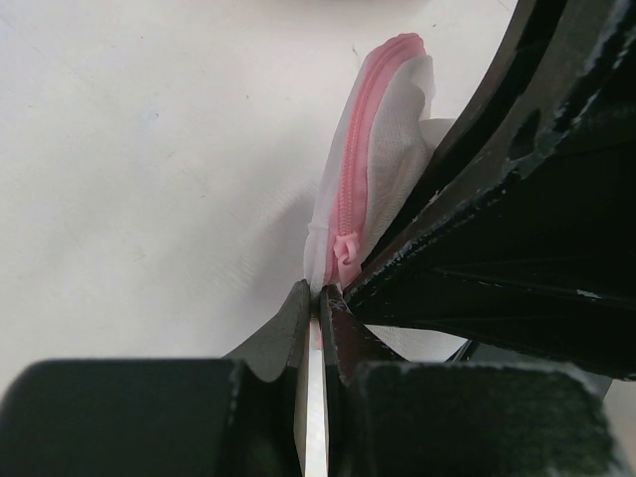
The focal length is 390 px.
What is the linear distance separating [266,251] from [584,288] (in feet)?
0.832

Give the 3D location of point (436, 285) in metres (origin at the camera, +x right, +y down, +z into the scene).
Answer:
(0.032, 0.011, 0.108)

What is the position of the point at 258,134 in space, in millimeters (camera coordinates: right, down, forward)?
(-52, -95, 335)

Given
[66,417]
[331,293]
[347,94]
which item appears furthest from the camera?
[347,94]

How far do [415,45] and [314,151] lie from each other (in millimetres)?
198

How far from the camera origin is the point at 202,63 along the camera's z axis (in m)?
0.335

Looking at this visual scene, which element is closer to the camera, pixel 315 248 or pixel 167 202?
pixel 315 248

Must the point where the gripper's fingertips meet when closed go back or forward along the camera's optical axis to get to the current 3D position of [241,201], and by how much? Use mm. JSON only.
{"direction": "forward", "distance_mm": 173}

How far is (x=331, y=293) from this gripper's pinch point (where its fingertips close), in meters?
0.024

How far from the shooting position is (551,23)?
0.088m

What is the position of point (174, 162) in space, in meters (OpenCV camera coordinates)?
(-0.118, -0.067, 0.316)

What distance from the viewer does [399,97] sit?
0.464 feet

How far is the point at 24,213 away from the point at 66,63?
12.6 centimetres

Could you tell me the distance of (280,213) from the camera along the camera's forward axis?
1.074 ft

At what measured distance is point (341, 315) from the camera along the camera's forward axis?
0.106 metres

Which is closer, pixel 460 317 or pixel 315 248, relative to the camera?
pixel 460 317

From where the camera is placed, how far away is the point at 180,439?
3.0cm

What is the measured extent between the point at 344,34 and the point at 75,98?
0.243m

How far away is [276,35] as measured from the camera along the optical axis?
0.354 meters

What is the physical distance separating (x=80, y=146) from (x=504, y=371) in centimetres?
34.8

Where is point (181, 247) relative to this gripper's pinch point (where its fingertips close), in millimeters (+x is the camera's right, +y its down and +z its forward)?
(-107, -15, 156)

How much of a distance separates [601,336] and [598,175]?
49 mm

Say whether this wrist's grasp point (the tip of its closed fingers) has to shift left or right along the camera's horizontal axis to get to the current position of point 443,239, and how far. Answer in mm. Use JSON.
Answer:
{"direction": "right", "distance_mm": 32}

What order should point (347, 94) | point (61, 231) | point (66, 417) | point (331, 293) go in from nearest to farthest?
point (66, 417) < point (331, 293) < point (61, 231) < point (347, 94)

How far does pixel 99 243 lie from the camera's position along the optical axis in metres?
0.294

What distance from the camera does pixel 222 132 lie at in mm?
328

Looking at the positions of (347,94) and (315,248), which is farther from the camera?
(347,94)
